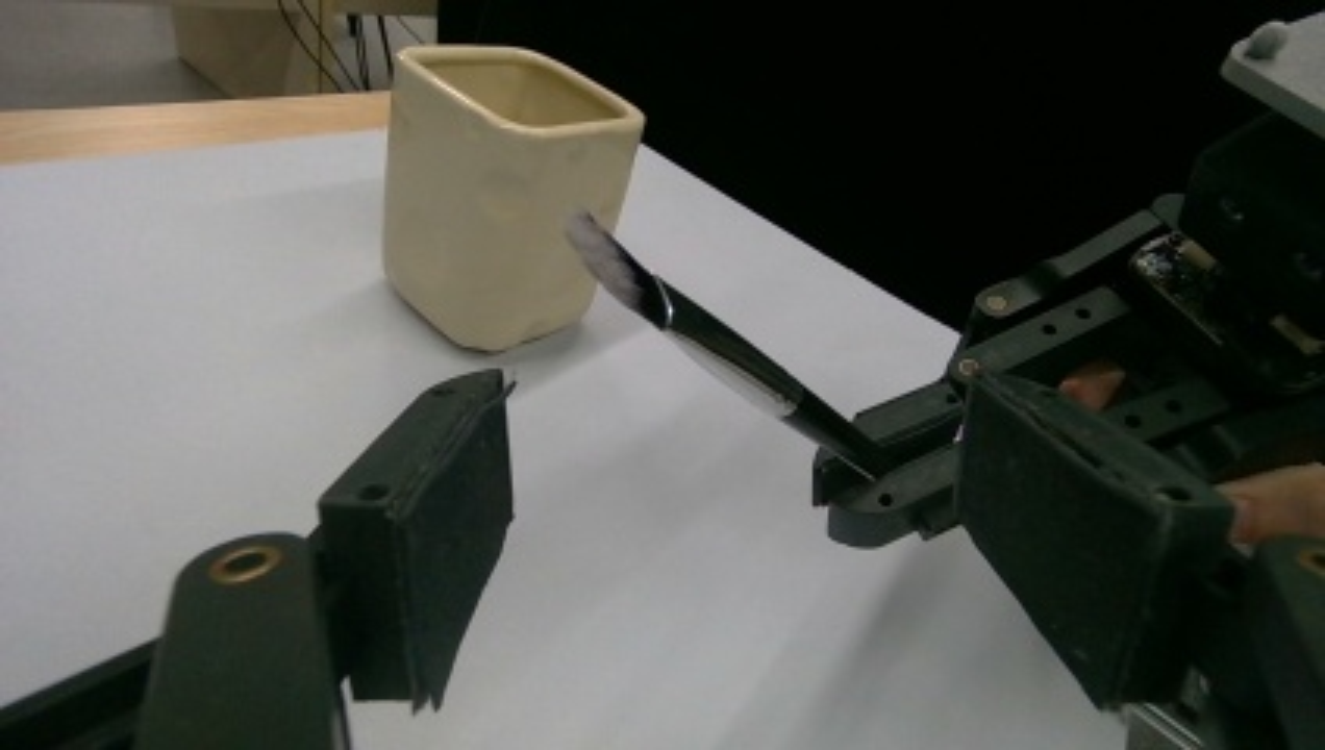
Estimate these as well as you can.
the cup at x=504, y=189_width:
9.6 cm.
